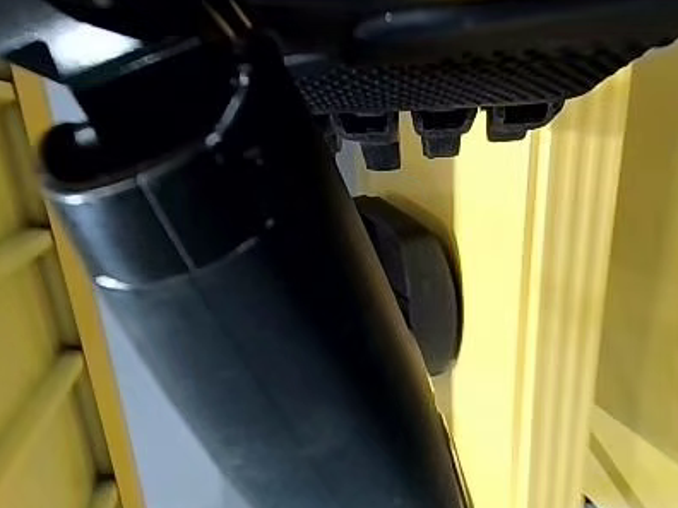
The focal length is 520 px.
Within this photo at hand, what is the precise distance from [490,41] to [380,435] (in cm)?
5.6

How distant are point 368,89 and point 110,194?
0.132ft

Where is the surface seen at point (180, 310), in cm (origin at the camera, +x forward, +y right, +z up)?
(6.3, -1.9, -0.7)

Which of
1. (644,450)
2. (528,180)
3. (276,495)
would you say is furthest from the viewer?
(644,450)

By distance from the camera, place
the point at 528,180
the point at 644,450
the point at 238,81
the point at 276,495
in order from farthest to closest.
the point at 644,450 > the point at 528,180 > the point at 276,495 > the point at 238,81

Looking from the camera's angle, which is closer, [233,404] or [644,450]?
[233,404]

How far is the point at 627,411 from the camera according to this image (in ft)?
2.367

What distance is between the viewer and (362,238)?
2.88 inches

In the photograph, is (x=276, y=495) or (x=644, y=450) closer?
(x=276, y=495)

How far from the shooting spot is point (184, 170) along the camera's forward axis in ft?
0.185

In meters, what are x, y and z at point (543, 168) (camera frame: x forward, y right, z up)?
(0.271, 0.109, 0.046)

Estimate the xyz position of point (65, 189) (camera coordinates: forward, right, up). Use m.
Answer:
(0.058, -0.028, 0.007)

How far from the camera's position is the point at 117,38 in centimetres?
5.6

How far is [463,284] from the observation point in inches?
14.43

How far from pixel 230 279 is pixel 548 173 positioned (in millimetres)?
247

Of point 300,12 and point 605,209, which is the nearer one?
point 300,12

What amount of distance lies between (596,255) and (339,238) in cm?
26.0

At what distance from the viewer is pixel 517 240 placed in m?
0.285

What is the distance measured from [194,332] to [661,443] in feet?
2.621

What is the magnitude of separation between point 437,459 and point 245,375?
4.0 centimetres

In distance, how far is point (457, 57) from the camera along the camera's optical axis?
6.7cm

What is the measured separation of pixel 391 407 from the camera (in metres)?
0.076

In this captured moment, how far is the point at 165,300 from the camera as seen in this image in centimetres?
6.3
